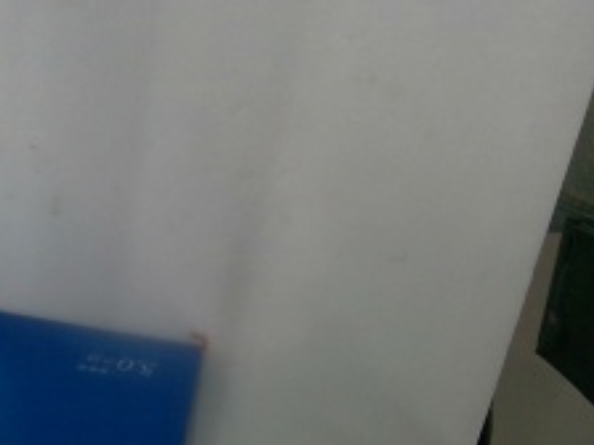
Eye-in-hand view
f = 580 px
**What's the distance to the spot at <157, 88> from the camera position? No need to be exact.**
9 inches, roughly.

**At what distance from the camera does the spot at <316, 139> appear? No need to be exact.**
I'd estimate 10 inches.

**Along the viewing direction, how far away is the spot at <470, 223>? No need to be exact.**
About 11 inches.

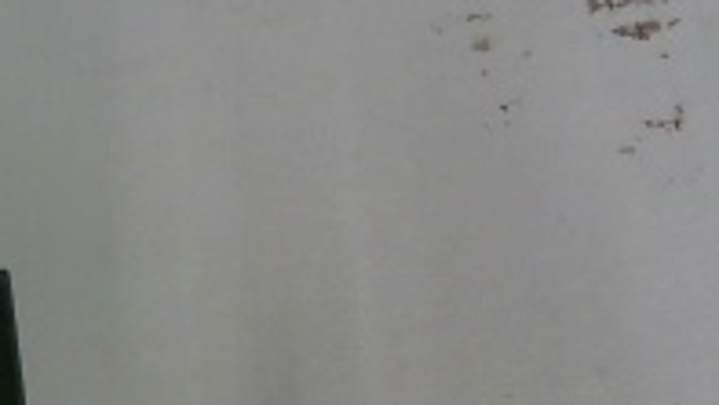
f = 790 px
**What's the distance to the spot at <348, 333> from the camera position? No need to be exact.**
9 inches, roughly.

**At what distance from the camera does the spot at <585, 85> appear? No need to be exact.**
I'd estimate 10 inches.

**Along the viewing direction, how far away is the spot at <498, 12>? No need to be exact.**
About 10 inches.

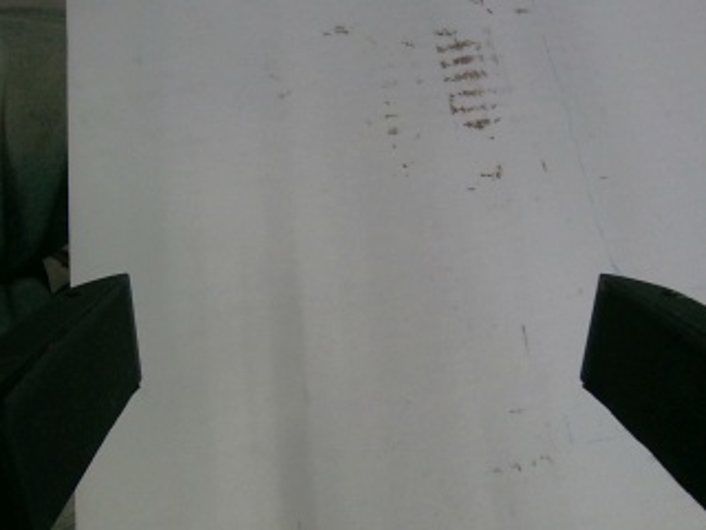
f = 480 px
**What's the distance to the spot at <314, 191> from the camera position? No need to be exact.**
10 inches, roughly.

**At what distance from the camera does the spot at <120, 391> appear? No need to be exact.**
I'd estimate 3 inches.

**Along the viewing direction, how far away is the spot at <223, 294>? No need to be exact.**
About 10 inches.

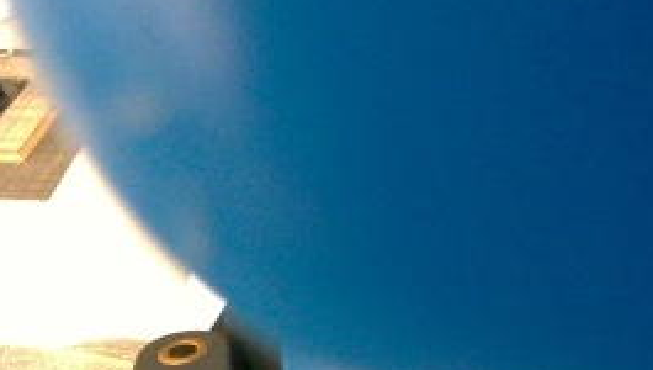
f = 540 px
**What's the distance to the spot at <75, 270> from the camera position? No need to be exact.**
41 inches, roughly.

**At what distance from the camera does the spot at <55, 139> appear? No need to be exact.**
I'd estimate 53 inches.

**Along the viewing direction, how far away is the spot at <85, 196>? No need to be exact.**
About 47 inches.

